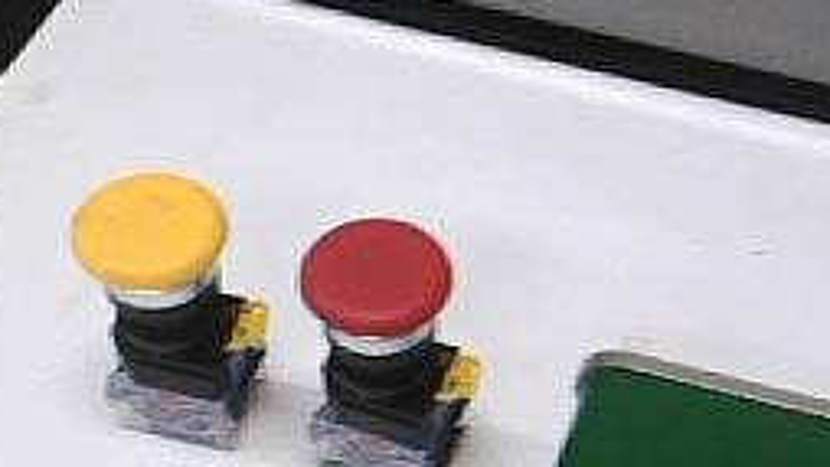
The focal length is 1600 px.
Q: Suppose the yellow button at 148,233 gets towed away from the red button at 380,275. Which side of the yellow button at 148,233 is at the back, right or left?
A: Right
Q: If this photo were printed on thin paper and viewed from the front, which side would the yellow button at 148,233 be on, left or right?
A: Left
